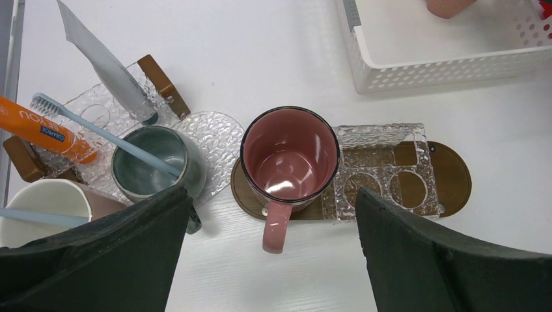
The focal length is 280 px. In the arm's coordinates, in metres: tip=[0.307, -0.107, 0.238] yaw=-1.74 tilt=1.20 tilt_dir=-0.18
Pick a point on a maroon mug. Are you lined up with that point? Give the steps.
Maroon mug: pixel (290, 145)
Where the gripper would land if it went straight down: (273, 211)
Error right in the picture ≈ 0.019 m
Error up in the picture ≈ 0.085 m
Picture right, in the arm's axes = (cos(yaw), sin(yaw)) = (cos(-1.74), sin(-1.74)) = (-0.168, -0.986)
Picture up, in the arm's axes = (-sin(yaw), cos(yaw)) = (0.986, -0.168)
Move = error right × picture right + error up × picture up = 0.019 × (-0.168, -0.986) + 0.085 × (0.986, -0.168) = (0.081, -0.033) m
New position = tip + move = (0.307, -0.107) + (0.081, -0.033) = (0.388, -0.140) m
Length of the move = √(0.081² + (-0.033)²) = 0.087 m
Lined up (within 0.02 m)? 0.087 ≥ 0.02, so no
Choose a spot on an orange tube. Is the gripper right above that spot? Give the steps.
Orange tube: pixel (21, 121)
Where the gripper would land if it went straight down: (273, 211)
Error right in the picture ≈ -0.241 m
Error up in the picture ≈ 0.085 m
Picture right, in the arm's axes = (cos(yaw), sin(yaw)) = (cos(-1.74), sin(-1.74)) = (-0.168, -0.986)
Picture up, in the arm's axes = (-sin(yaw), cos(yaw)) = (0.986, -0.168)
Move = error right × picture right + error up × picture up = -0.241 × (-0.168, -0.986) + 0.085 × (0.986, -0.168) = (0.124, 0.223) m
New position = tip + move = (0.307, -0.107) + (0.124, 0.223) = (0.431, 0.116) m
Length of the move = √(0.124² + 0.223²) = 0.255 m
Lined up (within 0.02 m)? 0.255 ≥ 0.02, so no
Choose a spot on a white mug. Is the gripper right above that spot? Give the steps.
White mug: pixel (60, 196)
Where the gripper would land if it went straight down: (273, 211)
Error right in the picture ≈ -0.212 m
Error up in the picture ≈ 0.019 m
Picture right, in the arm's axes = (cos(yaw), sin(yaw)) = (cos(-1.74), sin(-1.74)) = (-0.168, -0.986)
Picture up, in the arm's axes = (-sin(yaw), cos(yaw)) = (0.986, -0.168)
Move = error right × picture right + error up × picture up = -0.212 × (-0.168, -0.986) + 0.019 × (0.986, -0.168) = (0.054, 0.206) m
New position = tip + move = (0.307, -0.107) + (0.054, 0.206) = (0.361, 0.099) m
Length of the move = √(0.054² + 0.206²) = 0.213 m
Lined up (within 0.02 m)? 0.213 ≥ 0.02, so no
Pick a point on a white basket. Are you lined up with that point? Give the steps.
White basket: pixel (413, 49)
Where the gripper would land if it went straight down: (273, 211)
Error right in the picture ≈ 0.216 m
Error up in the picture ≈ 0.272 m
Picture right, in the arm's axes = (cos(yaw), sin(yaw)) = (cos(-1.74), sin(-1.74)) = (-0.168, -0.986)
Picture up, in the arm's axes = (-sin(yaw), cos(yaw)) = (0.986, -0.168)
Move = error right × picture right + error up × picture up = 0.216 × (-0.168, -0.986) + 0.272 × (0.986, -0.168) = (0.232, -0.259) m
New position = tip + move = (0.307, -0.107) + (0.232, -0.259) = (0.539, -0.366) m
Length of the move = √(0.232² + (-0.259)²) = 0.348 m
Lined up (within 0.02 m)? 0.348 ≥ 0.02, so no
